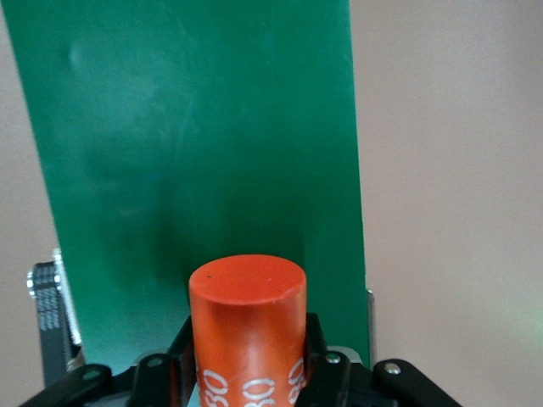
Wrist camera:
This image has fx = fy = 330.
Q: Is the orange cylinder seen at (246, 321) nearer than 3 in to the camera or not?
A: Nope.
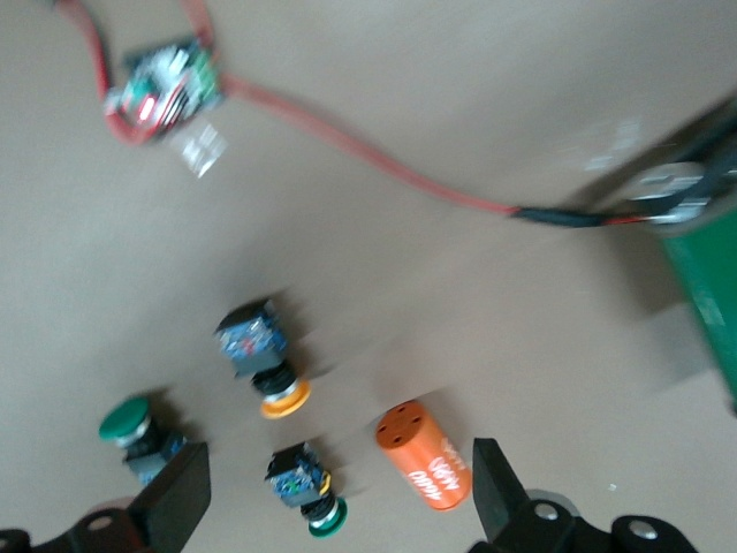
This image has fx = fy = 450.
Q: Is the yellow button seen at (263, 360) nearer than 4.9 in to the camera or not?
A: Nope.
